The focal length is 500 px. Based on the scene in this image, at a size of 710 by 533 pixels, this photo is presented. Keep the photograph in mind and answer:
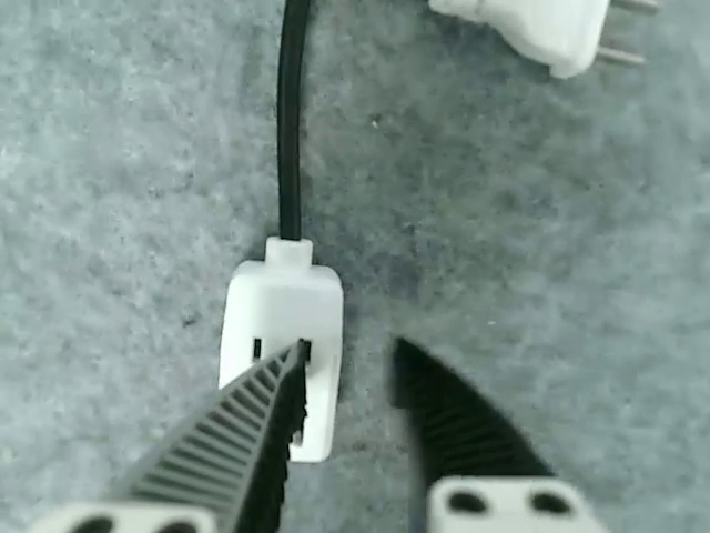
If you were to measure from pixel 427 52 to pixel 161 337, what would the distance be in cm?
10.1

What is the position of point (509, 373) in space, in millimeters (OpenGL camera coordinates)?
(46, -31, -148)

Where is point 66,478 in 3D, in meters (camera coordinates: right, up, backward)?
(-0.084, -0.062, -0.146)

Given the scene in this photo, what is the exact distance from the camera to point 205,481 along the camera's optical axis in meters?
0.079

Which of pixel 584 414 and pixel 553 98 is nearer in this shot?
pixel 553 98

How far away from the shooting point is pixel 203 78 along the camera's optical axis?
11.9cm

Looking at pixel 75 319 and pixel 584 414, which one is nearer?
pixel 75 319

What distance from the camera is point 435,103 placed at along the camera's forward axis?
0.125 m

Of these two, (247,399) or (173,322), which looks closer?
(247,399)

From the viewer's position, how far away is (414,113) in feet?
0.411

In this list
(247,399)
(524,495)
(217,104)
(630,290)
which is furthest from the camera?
(630,290)

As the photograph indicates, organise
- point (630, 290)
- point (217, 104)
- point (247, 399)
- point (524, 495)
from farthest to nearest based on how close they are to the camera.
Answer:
point (630, 290)
point (217, 104)
point (247, 399)
point (524, 495)

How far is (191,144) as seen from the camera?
4.85 inches

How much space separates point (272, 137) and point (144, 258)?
4.6 centimetres

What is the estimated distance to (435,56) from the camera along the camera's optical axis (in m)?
0.122

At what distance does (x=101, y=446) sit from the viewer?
14.5cm

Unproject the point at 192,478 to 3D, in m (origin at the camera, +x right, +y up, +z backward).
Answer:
(-0.025, -0.033, -0.080)

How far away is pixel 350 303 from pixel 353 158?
0.039 meters

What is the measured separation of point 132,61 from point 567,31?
0.324 feet

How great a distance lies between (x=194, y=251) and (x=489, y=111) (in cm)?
8.3

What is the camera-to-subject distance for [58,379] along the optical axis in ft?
0.453

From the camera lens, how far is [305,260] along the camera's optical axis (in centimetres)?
12.9
